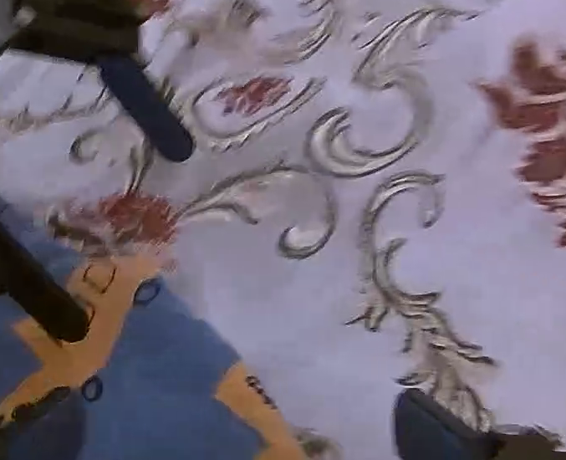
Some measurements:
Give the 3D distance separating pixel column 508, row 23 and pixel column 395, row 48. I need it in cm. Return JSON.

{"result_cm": 6.8}

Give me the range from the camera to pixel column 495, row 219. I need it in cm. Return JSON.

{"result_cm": 25.5}

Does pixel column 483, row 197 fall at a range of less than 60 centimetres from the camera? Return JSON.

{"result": true}

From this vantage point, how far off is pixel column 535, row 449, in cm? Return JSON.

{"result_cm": 8.5}

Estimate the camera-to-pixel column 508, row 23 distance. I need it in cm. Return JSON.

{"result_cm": 31.5}

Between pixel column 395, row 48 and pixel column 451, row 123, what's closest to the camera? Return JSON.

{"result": "pixel column 451, row 123"}

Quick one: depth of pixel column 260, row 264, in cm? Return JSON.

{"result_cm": 26.2}

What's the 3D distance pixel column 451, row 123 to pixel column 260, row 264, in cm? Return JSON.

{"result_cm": 10.9}

